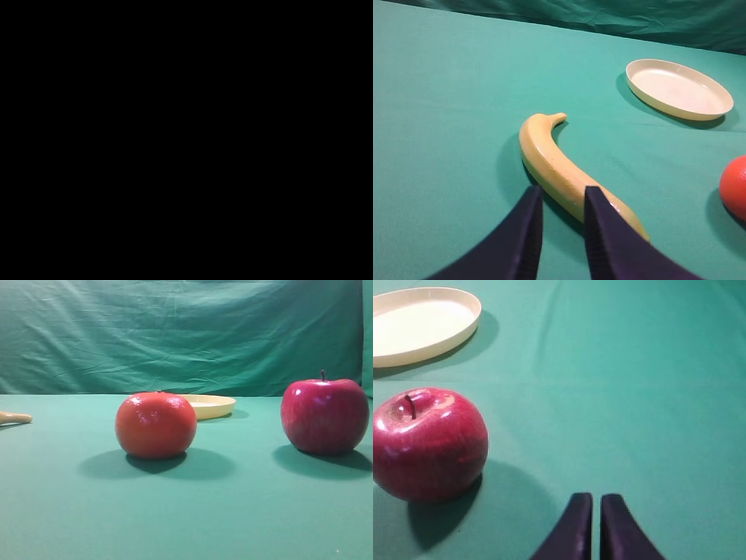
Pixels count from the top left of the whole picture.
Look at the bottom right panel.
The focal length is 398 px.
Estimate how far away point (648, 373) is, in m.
0.413
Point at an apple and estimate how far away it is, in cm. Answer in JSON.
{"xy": [423, 443], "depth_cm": 24.5}
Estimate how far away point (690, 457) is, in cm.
31.8
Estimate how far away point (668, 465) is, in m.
0.311
